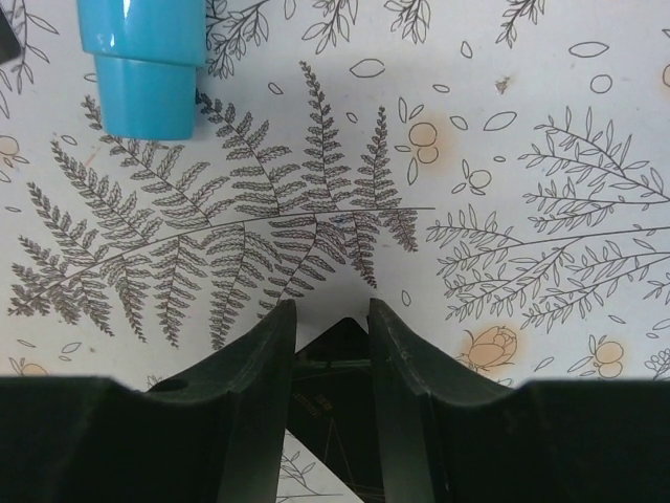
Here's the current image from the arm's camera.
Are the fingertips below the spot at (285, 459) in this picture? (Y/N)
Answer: N
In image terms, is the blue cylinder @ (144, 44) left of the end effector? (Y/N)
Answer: Y
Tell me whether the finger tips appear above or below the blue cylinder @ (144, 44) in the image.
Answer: below
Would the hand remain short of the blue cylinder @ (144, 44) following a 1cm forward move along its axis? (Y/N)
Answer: Y
